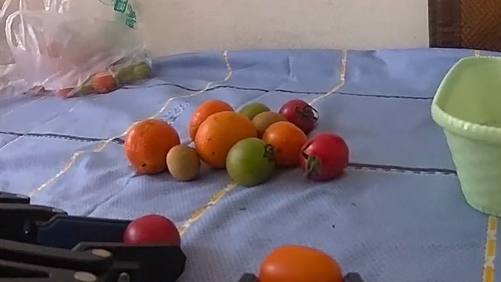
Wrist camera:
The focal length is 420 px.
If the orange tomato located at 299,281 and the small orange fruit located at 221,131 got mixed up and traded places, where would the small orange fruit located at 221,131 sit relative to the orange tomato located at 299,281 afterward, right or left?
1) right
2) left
1)
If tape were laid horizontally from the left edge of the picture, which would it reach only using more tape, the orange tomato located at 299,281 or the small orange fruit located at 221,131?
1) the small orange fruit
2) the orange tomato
2)
